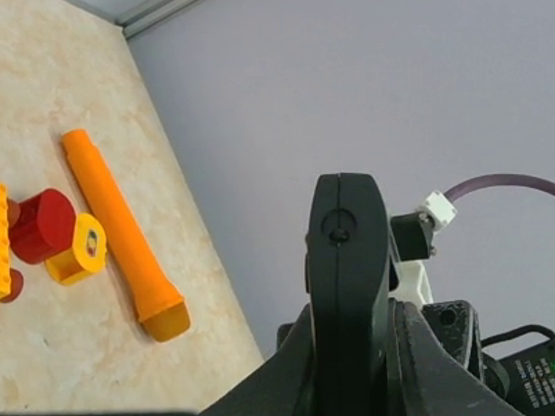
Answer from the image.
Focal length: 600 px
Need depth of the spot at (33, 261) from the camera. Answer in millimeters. 531 mm
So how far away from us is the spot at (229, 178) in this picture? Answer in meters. 0.923 m
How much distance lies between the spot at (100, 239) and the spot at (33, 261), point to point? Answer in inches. 2.6 in
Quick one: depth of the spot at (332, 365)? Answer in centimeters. 10.2 cm
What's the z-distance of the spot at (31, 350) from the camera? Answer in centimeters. 49.5 cm
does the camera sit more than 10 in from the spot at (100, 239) yep
